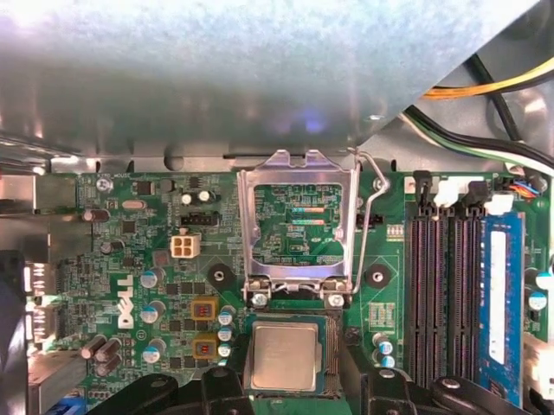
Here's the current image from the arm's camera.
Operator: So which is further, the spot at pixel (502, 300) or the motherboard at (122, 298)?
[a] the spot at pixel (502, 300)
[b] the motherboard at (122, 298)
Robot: b
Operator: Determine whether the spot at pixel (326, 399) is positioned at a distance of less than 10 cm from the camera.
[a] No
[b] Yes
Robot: a
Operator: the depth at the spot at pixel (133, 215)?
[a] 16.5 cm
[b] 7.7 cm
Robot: a
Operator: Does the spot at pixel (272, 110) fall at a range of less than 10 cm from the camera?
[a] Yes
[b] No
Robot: a
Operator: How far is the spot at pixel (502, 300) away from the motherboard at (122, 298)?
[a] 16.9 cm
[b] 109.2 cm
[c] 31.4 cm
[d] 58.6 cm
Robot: a
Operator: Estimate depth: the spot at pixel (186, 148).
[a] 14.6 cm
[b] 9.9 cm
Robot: a
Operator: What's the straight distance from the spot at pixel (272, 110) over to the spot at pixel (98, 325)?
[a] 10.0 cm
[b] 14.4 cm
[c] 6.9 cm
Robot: b
